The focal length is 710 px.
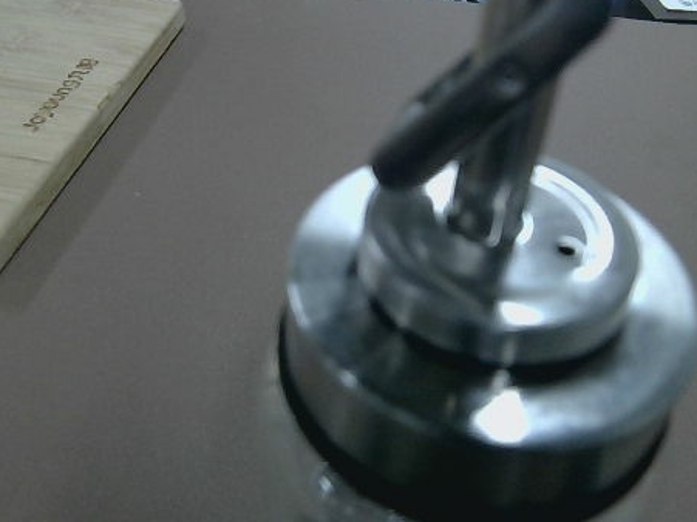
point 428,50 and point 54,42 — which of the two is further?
point 428,50

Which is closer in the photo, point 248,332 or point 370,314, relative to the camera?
point 370,314

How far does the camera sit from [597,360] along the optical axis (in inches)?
6.84

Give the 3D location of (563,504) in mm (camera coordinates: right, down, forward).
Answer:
(52, 58, 174)

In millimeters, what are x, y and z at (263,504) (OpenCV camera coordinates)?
(-28, 79, 238)

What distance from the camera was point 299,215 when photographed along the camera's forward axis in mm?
337

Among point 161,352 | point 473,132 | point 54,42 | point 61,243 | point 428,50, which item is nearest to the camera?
point 473,132

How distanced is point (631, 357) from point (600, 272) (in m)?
0.027

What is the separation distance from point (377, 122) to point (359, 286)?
23.1cm

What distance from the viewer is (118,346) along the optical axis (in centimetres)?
27.9

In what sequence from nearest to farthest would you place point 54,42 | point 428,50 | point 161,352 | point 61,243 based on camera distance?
point 161,352, point 61,243, point 54,42, point 428,50

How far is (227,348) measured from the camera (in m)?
0.281

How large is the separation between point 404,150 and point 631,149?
0.279m

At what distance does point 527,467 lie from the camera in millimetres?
162

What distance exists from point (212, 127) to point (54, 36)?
116 mm

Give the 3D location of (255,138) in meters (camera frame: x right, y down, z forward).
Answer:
(-0.049, -0.065, 0.377)

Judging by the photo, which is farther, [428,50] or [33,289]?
[428,50]

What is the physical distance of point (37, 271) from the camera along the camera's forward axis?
30.4 centimetres

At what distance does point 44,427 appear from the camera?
0.253 metres

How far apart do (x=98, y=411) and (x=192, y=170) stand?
139mm

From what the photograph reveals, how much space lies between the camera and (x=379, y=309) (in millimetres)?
174

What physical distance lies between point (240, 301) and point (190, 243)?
1.66 inches

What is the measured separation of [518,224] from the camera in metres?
0.171
